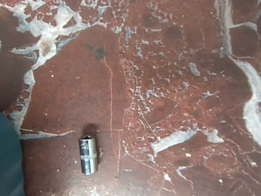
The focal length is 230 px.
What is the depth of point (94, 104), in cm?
17.6
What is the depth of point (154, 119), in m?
0.169
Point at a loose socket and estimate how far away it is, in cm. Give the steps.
Location: (88, 155)
Edges: (87, 135), (89, 174)
Span in pixels = √((89 − 87)² + (174 − 135)²) = 39 px
Actual span ≈ 2.7 cm
Depth = focal length × actual span / span in pixels = 230 × 2.7 / 39 = 15.9 cm
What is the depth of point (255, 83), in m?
0.155
